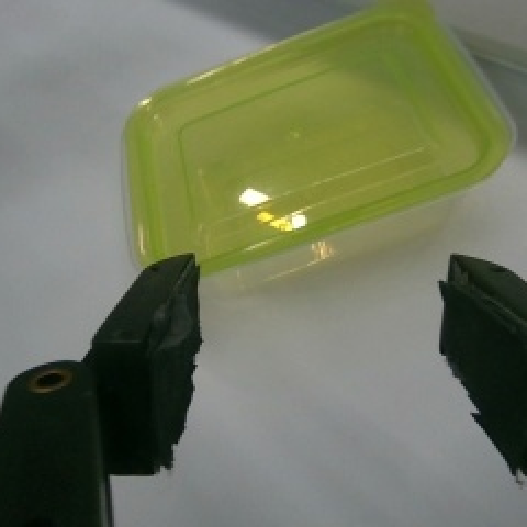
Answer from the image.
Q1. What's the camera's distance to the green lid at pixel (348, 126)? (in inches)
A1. Approximately 9.0 inches.

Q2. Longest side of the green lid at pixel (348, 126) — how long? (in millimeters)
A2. That's around 157 millimeters.

